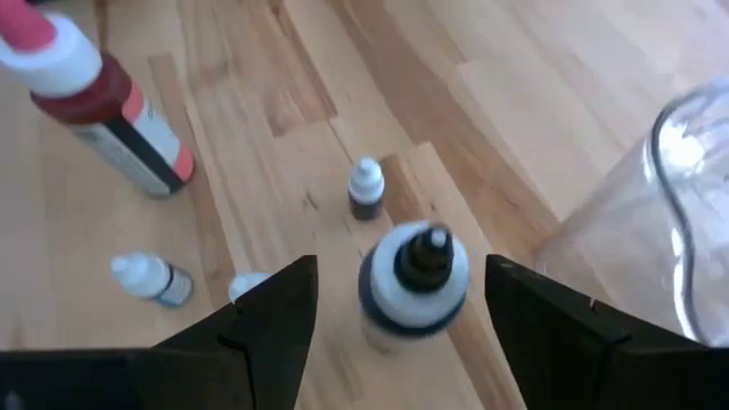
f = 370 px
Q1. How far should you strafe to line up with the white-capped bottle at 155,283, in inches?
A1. 4.0 in to the left, approximately.

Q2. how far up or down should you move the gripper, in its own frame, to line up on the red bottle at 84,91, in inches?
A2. Go 1.9 in up.

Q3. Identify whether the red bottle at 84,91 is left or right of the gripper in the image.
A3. Confirmed: left.

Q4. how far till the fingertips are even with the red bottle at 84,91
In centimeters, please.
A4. 4.8 cm along the approach axis.

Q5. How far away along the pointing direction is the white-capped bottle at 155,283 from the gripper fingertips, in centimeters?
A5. About 3.9 cm, forward only.

